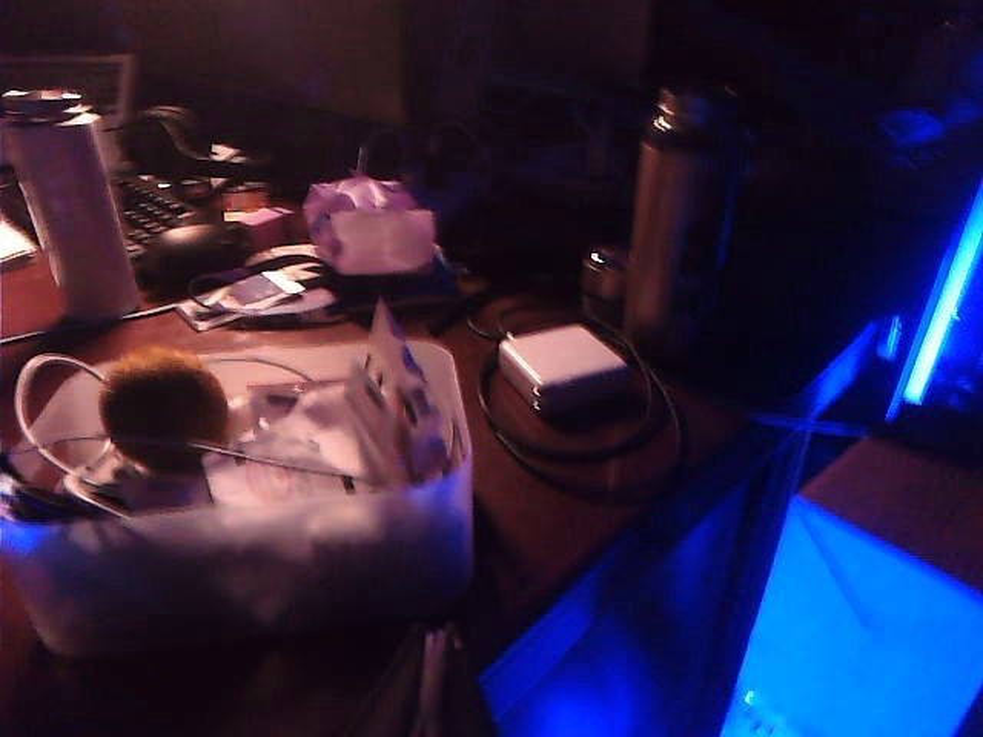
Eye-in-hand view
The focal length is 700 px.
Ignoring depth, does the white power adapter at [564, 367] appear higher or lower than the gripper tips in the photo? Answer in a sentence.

The white power adapter at [564, 367] is higher in the photo.

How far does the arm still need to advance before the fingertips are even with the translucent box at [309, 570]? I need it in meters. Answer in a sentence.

The remaining forward travel before the fingers are even with the translucent box at [309, 570] is 0.17m.

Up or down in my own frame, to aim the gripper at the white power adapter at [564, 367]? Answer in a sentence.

In the gripper's own frame, the vertical direction toward the white power adapter at [564, 367] is down.

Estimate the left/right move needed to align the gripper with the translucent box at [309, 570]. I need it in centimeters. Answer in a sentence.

The left-right offset of the translucent box at [309, 570] with respect to the end effector is 9cm to the left.

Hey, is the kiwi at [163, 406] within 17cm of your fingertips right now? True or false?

False

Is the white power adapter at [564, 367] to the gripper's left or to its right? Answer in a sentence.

Compared with the jaws, the white power adapter at [564, 367] is off to the right.

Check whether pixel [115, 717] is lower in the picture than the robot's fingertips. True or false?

True.

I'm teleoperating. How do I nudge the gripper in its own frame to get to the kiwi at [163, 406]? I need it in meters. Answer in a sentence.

Measured from the fingertips in the gripper's own frame, the kiwi at [163, 406] lies 0.16m to the left, 0.12m down and 0.22m forward.

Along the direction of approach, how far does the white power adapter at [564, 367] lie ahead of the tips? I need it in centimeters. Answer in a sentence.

The approach depth from the fingertips to the white power adapter at [564, 367] is about 39cm.

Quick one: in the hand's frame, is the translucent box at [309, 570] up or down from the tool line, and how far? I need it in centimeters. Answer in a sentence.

The gripper's vertical error to the translucent box at [309, 570], expressed in its own frame, is 18cm down.

